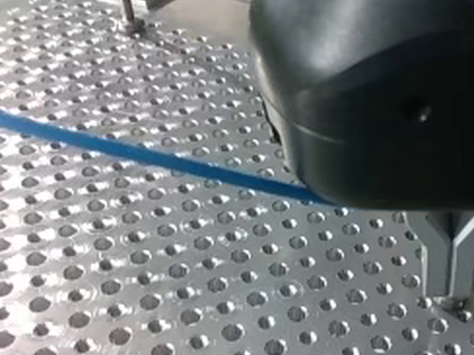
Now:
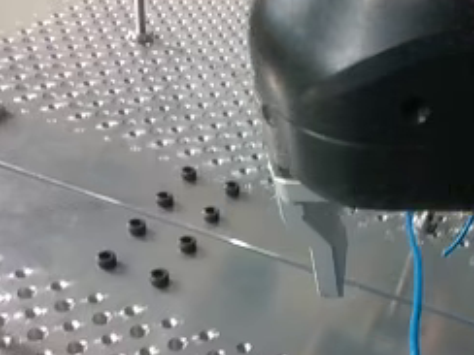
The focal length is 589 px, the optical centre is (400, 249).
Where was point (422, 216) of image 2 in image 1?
out of view
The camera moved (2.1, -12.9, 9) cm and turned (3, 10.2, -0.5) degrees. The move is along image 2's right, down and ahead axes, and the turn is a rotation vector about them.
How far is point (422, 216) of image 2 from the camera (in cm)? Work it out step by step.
Match in image 1: out of view, so can't triangulate
Depth ~ 41.9 cm
